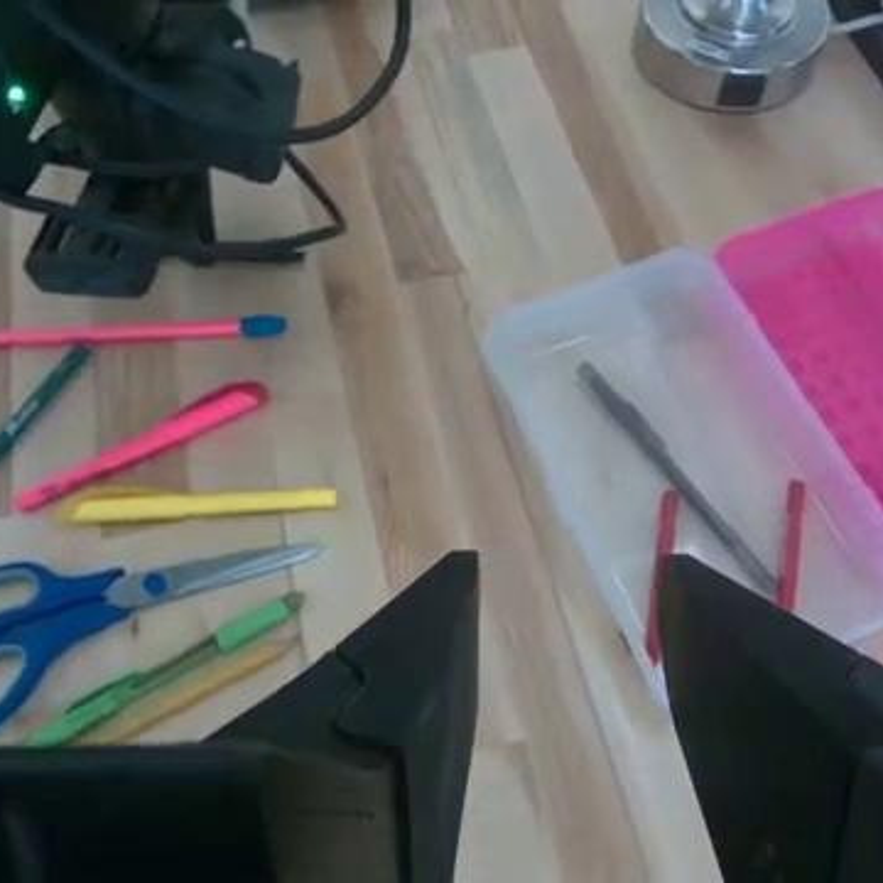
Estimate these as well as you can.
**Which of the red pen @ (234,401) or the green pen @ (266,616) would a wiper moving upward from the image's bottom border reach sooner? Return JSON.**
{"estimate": "the green pen"}

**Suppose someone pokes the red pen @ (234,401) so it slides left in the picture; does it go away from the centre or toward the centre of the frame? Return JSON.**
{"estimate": "away from the centre"}

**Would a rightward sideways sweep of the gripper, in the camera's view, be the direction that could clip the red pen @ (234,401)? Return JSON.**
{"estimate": "no"}

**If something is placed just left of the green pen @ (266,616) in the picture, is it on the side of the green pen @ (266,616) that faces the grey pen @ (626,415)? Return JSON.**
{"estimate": "no"}

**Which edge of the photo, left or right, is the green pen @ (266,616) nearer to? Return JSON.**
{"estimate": "left"}

